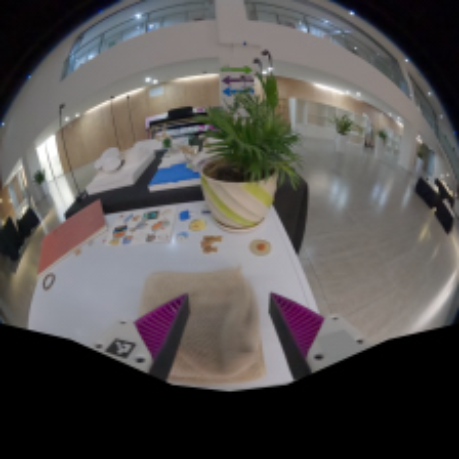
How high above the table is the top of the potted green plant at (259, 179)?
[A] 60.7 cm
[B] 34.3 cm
B
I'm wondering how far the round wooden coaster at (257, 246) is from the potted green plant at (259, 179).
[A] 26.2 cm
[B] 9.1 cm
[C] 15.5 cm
C
